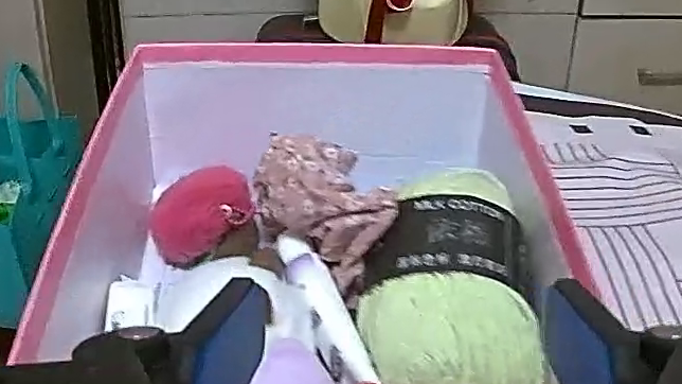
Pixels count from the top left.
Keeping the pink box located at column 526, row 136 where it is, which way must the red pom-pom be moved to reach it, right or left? right
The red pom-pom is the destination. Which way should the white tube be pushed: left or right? left
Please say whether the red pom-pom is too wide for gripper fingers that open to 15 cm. no
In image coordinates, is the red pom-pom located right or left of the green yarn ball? left
